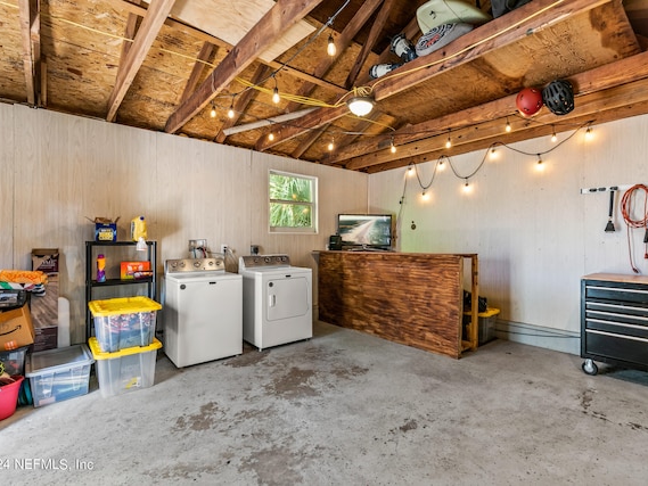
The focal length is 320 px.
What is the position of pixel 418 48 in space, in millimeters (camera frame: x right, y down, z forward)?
(785, -1606, 2577)

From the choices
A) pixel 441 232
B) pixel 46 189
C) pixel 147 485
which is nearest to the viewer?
pixel 147 485

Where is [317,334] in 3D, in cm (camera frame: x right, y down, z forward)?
(-9, 127, 441)

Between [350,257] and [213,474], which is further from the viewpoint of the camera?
[350,257]

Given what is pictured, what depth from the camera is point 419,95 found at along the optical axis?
352cm

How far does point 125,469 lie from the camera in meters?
1.82

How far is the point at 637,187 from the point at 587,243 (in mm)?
720

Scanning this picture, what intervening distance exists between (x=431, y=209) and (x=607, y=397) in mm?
3175

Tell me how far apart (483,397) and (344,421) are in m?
1.21

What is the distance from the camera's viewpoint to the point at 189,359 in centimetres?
325

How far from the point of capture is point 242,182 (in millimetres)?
4504

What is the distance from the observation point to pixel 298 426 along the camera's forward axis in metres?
2.20

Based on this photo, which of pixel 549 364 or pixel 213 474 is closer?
pixel 213 474

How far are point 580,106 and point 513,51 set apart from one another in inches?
45.3

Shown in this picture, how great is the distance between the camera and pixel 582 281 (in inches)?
118

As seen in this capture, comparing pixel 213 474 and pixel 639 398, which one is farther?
pixel 639 398

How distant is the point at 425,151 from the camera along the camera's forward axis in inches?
178

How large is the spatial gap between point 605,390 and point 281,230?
13.6ft

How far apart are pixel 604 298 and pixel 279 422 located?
3.12 meters

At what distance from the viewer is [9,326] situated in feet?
8.47

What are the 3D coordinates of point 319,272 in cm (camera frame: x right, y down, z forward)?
(-6, 49, 528)

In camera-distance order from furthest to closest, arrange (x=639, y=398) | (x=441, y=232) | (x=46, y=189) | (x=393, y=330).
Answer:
(x=441, y=232), (x=393, y=330), (x=46, y=189), (x=639, y=398)

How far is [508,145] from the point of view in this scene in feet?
13.7
